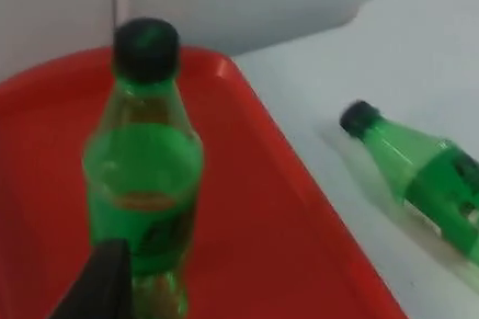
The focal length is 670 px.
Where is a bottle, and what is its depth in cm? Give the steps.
Pixel: (141, 158)
Endpoints: (87, 182), (198, 182)
Size in pixels = 198 − 87 = 111 px
Physical size ≈ 5.6 cm
Distance from the camera = focal length × physical size / size in pixels = 670 × 5.6 / 111 = 33.8 cm
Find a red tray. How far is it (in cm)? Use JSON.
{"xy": [281, 278], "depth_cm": 47.5}
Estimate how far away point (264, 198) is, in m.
0.527
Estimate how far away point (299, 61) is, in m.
0.656
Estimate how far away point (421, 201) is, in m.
0.487
